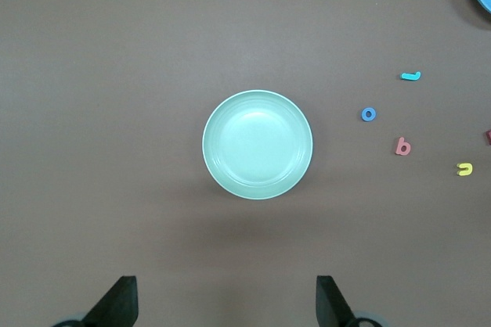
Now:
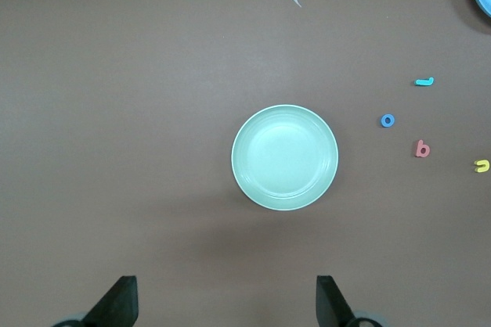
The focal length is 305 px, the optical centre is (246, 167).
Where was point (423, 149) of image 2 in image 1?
[403, 147]
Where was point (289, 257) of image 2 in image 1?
[257, 247]
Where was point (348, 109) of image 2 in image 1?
[327, 99]
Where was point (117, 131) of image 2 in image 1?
[89, 105]
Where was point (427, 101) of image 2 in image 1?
[412, 96]
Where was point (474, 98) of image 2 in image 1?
[463, 97]
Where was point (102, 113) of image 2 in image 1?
[75, 87]
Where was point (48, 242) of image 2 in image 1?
[18, 212]
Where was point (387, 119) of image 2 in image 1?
[368, 112]
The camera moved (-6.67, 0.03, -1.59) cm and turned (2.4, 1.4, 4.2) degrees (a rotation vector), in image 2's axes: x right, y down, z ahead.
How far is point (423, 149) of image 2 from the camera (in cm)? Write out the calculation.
Match in image 1: (403, 147)
Lens distortion: small
Without the rotation = (403, 147) rotated by (-2.4, -1.4, -4.2) degrees = (392, 149)
Shift in x = 392 - 423 = -31 px
Pixels from centre = 392 - 246 = 146 px
Depth = (focal length · move right - pixels from centre · move ahead) / shift = (305 · (-6.67) - 146 · (-1.59)) / (-31) = (-2034.35 - (-232.14)) / (-31) = -1802.21 / (-31) = 58.1 cm
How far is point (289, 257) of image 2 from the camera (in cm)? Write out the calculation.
Match in image 1: (257, 247)
Lens distortion: small
Without the rotation = (257, 247) rotated by (-2.4, -1.4, -4.2) degrees = (256, 260)
Shift in x = 256 - 289 = -33 px
Pixels from centre = 256 - 246 = 10 px
Depth = (focal length · move right - pixels from centre · move ahead) / shift = (305 · (-6.67) - 10 · (-1.59)) / (-33) = (-2034.35 - (-15.9)) / (-33) = -2018.45 / (-33) = 61.2 cm
